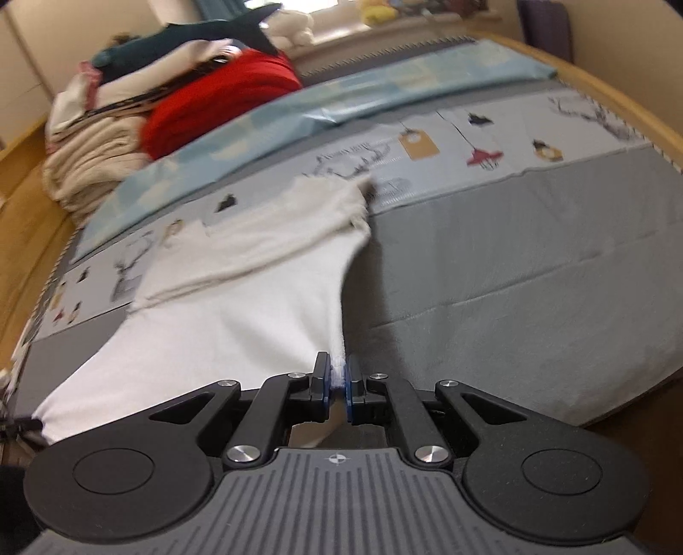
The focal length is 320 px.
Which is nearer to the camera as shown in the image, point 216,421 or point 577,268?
point 216,421

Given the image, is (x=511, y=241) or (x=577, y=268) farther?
(x=511, y=241)

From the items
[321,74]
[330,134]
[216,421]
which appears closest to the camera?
[216,421]

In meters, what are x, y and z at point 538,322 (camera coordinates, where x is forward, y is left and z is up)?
(0.311, -0.228, -0.040)

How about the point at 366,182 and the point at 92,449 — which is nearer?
the point at 92,449

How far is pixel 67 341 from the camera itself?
2.129 ft

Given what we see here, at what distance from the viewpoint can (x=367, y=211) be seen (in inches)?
20.49

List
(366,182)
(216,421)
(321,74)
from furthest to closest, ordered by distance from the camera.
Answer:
(321,74) → (366,182) → (216,421)

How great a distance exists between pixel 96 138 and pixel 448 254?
130.5 centimetres

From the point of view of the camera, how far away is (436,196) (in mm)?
490

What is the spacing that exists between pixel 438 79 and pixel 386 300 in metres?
0.757

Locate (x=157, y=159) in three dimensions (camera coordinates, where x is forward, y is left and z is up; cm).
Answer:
(96.2, 65.8, 46.2)

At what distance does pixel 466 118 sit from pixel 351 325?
55.2 cm

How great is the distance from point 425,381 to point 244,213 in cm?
47.3

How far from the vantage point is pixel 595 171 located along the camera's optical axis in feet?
1.312

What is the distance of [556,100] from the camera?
556 mm

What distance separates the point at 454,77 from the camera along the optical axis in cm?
74.8

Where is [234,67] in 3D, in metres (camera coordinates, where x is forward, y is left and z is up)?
(0.838, 0.345, 0.730)

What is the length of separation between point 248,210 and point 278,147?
0.846 ft

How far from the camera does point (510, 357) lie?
0.302m

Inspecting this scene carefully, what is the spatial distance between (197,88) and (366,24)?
841 millimetres

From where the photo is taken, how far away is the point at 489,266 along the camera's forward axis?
37.9cm

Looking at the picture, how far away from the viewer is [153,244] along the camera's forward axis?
743 millimetres
